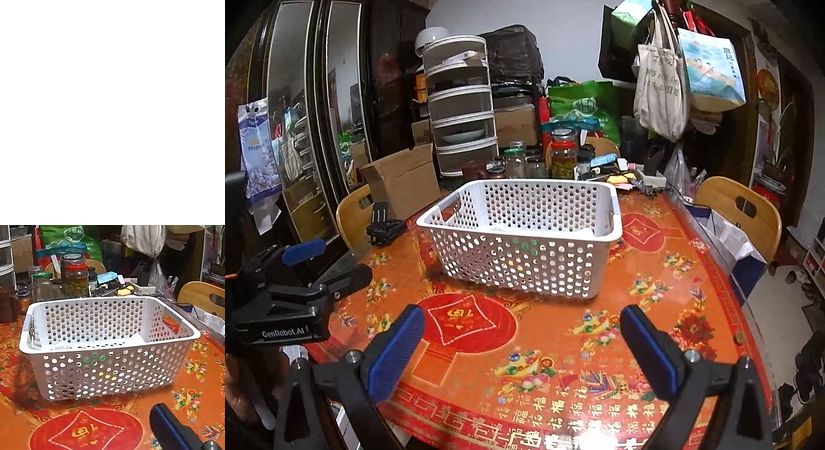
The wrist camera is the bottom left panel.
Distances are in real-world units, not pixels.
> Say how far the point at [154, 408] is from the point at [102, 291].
707 mm
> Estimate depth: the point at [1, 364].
402 mm
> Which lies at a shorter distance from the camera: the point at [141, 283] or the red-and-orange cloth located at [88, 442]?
The red-and-orange cloth located at [88, 442]
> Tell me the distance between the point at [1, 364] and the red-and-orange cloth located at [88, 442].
279 mm
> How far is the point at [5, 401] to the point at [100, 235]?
1245 mm
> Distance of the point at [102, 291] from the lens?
776 mm
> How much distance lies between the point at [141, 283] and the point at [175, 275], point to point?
422 mm
